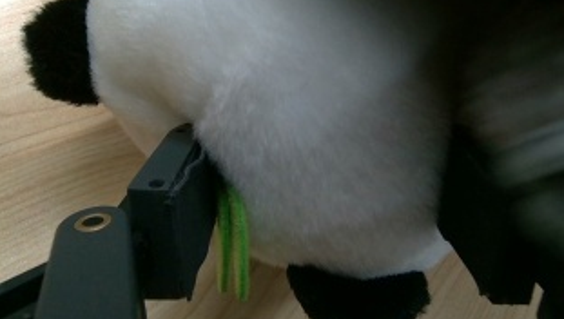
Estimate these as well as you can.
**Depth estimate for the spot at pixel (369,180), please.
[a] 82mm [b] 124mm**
a

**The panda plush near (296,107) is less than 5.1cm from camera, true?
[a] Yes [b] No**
b

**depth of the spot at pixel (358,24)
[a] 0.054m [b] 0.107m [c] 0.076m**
c

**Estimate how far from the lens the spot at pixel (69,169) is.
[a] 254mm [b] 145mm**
b

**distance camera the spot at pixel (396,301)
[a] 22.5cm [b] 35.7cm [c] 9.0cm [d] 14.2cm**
c

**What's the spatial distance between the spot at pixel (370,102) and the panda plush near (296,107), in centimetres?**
1.5cm.

